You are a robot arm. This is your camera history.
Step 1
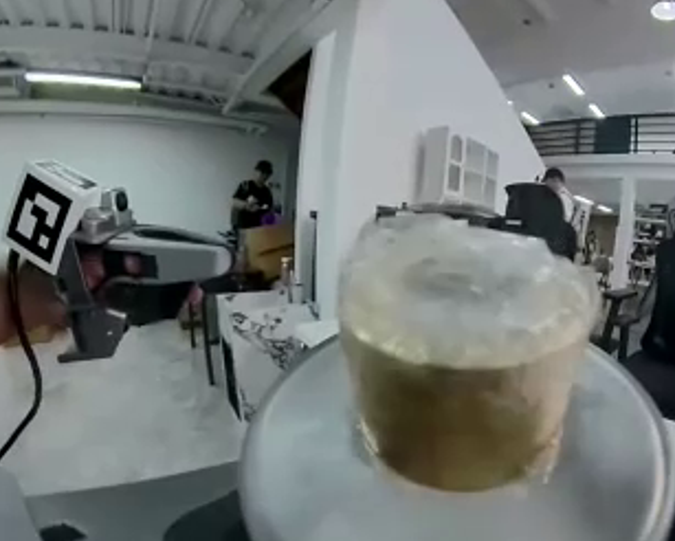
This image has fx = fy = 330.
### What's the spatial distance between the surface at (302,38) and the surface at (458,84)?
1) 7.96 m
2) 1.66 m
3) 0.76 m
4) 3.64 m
2) 1.66 m

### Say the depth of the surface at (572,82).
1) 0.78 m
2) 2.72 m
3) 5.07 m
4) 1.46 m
3) 5.07 m

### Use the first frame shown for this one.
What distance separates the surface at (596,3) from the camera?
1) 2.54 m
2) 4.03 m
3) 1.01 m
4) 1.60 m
2) 4.03 m

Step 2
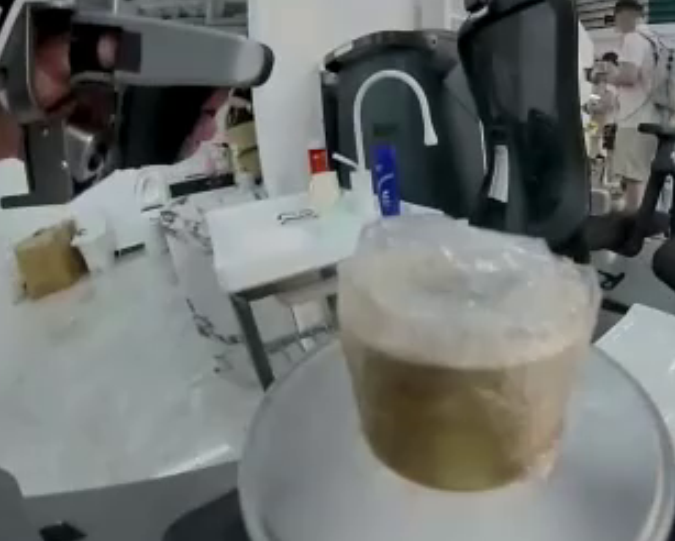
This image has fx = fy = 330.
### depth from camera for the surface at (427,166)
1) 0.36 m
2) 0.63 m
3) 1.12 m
3) 1.12 m

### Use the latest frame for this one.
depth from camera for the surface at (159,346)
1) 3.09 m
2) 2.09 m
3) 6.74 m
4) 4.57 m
2) 2.09 m

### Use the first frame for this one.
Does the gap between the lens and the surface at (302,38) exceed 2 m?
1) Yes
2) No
1) Yes

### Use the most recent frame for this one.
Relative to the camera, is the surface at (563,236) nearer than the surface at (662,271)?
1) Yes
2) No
2) No

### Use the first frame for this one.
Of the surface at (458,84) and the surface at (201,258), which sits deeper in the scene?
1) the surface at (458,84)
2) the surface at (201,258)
1) the surface at (458,84)

